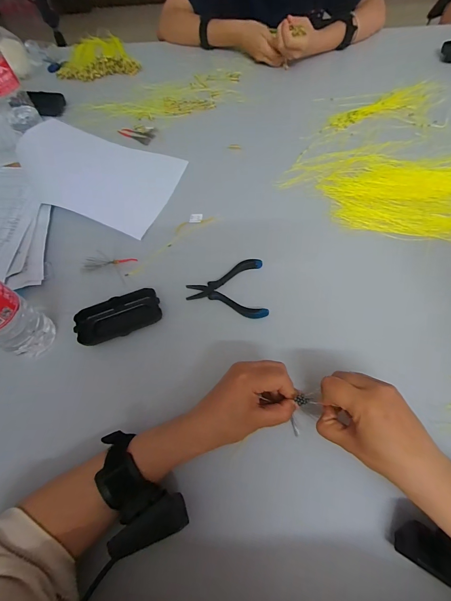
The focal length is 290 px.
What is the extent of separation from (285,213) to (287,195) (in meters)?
0.042

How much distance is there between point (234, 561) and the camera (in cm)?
32.1

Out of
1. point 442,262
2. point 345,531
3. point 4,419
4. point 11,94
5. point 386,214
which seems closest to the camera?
point 345,531

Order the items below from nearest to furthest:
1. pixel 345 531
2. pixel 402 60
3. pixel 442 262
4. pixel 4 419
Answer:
pixel 345 531 < pixel 4 419 < pixel 442 262 < pixel 402 60

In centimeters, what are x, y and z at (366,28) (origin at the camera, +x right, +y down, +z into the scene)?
(34.8, -67.3, 72.8)

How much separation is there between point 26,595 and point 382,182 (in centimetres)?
66.3

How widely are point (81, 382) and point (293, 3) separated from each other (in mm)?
1096

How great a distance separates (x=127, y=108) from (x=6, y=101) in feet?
0.730

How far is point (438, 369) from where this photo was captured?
36.8 cm

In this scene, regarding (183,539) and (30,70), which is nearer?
(183,539)

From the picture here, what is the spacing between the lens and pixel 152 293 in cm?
40.6

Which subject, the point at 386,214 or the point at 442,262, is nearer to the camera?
the point at 442,262

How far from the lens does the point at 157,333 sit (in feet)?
1.299

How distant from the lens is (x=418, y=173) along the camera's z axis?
516mm

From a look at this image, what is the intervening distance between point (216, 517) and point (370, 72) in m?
0.889

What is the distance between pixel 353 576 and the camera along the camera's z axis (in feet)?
0.974

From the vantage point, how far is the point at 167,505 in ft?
0.924

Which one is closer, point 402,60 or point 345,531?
point 345,531

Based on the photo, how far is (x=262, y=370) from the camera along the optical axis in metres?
0.294

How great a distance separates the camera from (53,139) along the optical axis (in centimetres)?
52.2

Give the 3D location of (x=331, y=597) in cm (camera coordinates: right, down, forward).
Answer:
(10.6, 29.7, 29.5)

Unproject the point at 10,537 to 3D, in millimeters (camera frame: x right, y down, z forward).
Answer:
(-179, 197, 245)

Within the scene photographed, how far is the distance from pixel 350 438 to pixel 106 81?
845 millimetres
